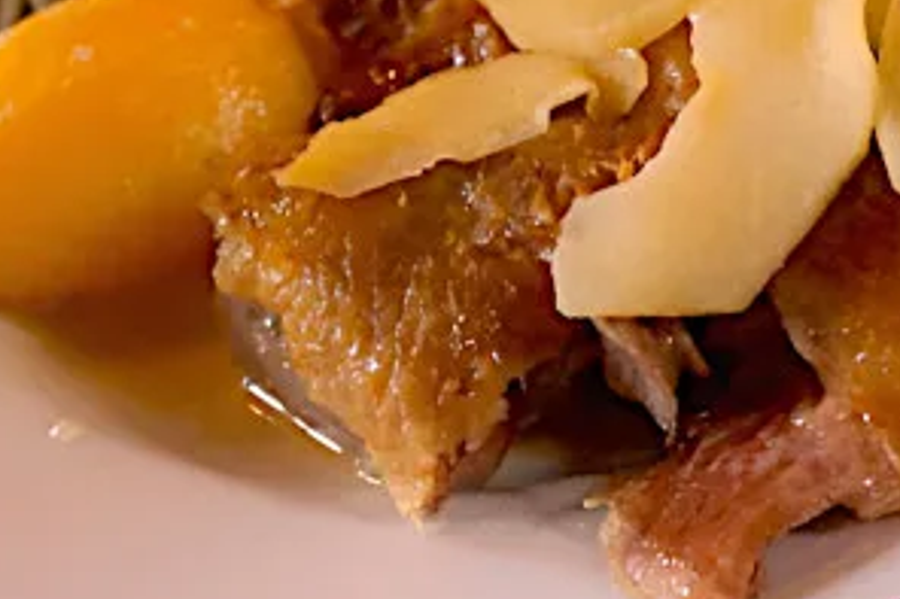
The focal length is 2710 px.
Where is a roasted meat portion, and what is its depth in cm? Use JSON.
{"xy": [430, 296], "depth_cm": 36.7}
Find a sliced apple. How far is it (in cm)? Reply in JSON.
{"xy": [740, 135], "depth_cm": 34.4}
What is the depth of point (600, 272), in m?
0.346
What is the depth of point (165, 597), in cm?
35.7
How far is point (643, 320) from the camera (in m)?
0.352
